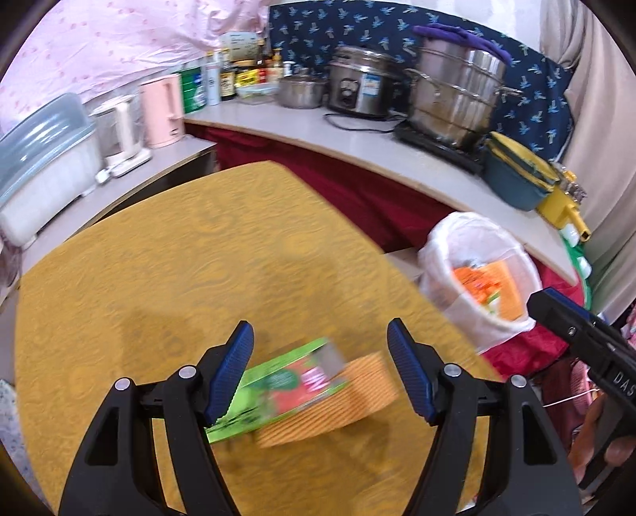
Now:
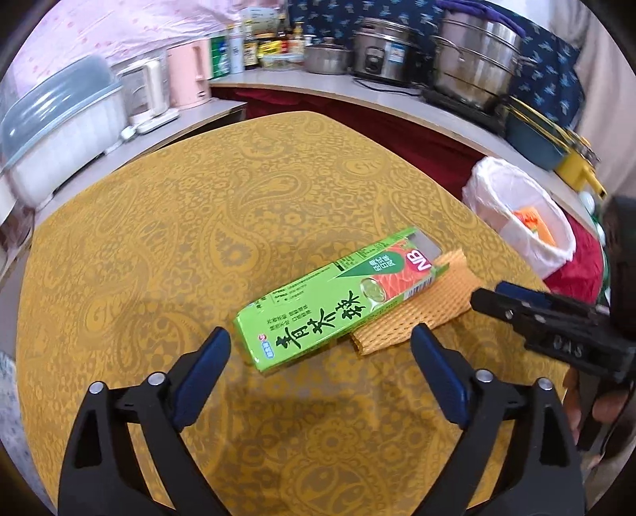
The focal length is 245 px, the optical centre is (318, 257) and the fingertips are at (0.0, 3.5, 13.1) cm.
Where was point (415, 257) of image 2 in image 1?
[311, 377]
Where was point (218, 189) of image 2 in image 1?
[165, 272]
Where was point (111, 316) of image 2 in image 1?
[88, 384]
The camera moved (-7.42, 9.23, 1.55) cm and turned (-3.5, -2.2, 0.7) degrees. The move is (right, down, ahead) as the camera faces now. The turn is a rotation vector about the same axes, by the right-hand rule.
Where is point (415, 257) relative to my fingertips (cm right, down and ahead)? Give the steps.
In image 1: (311, 377)
Lens distortion: too large to triangulate
Estimated depth ≈ 18.6 cm
Right of the camera ≈ 7.7 cm
Down from the camera ≈ 0.0 cm
Offset = (right, down, depth) - fingertips = (7.7, 0.0, 18.6) - (0.0, 3.5, 13.1) = (7.7, -3.5, 5.5) cm
If I closed now, would that point be between the fingertips? no
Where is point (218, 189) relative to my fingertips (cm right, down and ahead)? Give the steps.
In image 1: (165, 272)
Lens distortion: too large to triangulate
Estimated depth ≈ 28.5 cm
Right of the camera ≈ -12.8 cm
Down from the camera ≈ -8.6 cm
Offset = (right, down, depth) - fingertips = (-12.8, -8.6, 28.5) - (0.0, 3.5, 13.1) = (-12.8, -12.1, 15.4) cm
If I closed now, would that point be between the fingertips? no
